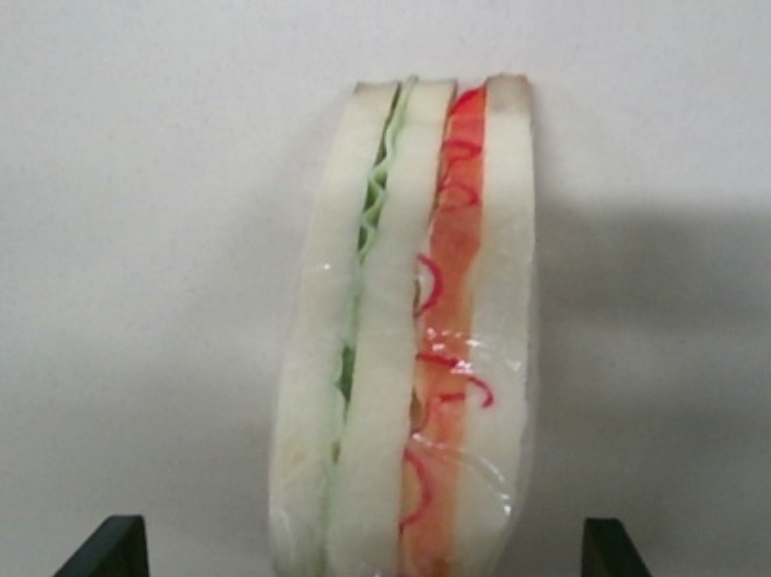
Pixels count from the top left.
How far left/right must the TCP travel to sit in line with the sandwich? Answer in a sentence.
With respect to the gripper tips, the lateral displacement of the sandwich is 0.9 cm to the right.

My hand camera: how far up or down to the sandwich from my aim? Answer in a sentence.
According to the wrist camera, the sandwich sits relative to the claw's center line at 3.7 cm up.

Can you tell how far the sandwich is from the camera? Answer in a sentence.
Looking through the camera, the sandwich is about 13.6 cm away.

